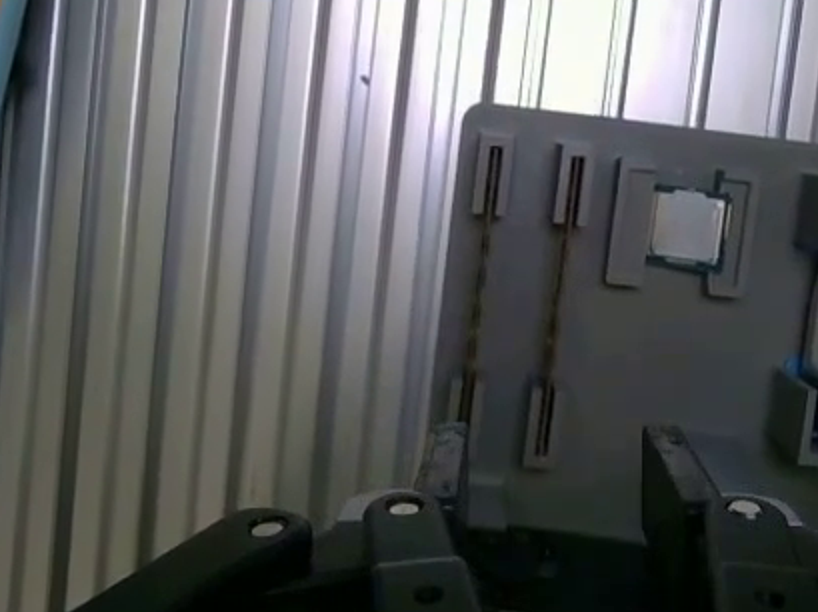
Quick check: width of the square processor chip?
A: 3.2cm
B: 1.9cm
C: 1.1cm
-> A
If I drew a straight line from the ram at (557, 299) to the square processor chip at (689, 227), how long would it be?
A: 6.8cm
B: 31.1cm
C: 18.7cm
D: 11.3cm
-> A
